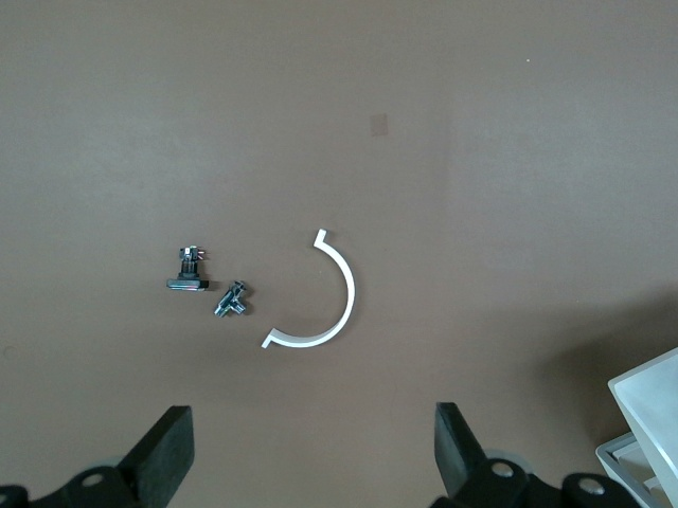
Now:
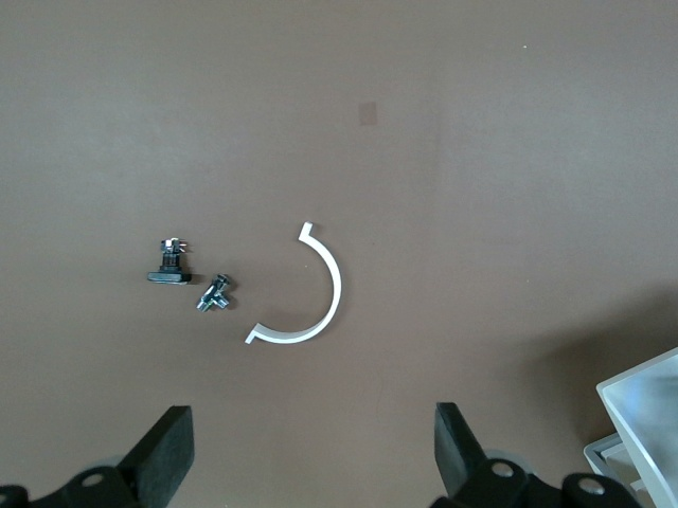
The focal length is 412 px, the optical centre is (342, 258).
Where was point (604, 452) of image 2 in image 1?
[616, 452]
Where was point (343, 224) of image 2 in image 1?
[356, 231]
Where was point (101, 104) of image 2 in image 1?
[123, 119]
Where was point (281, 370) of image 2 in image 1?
[296, 375]
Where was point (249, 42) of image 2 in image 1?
[265, 59]
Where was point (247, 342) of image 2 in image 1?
[263, 346]
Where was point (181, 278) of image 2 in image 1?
[199, 285]
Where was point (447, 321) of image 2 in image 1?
[458, 324]
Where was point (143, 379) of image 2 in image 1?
[161, 384]
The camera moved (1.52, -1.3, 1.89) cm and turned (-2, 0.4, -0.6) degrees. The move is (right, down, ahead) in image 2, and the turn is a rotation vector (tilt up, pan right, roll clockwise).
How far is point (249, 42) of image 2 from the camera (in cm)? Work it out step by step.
Match in image 1: (265, 59)
Lens distortion: small
With the camera's turn undone = (265, 59) rotated by (2, -0.4, 0.6) degrees = (263, 40)
Disparity in x = 263 - 249 = 14 px
Pixels from centre = 263 - 342 = -79 px
Depth = (focal length · move right - pixels from centre · move ahead) / disparity = (412 · 1.52 - (-79) · 1.89) / 14 = (626.24 - (-149.31)) / 14 = 775.55 / 14 = 55.4 cm
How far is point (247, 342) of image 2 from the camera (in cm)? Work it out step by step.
Match in image 1: (263, 346)
Lens distortion: small
With the camera's turn undone = (263, 346) rotated by (2, -0.4, 0.6) degrees = (260, 330)
Disparity in x = 260 - 247 = 13 px
Pixels from centre = 260 - 342 = -82 px
Depth = (focal length · move right - pixels from centre · move ahead) / disparity = (412 · 1.52 - (-82) · 1.89) / 13 = (626.24 - (-154.98)) / 13 = 781.22 / 13 = 60.1 cm
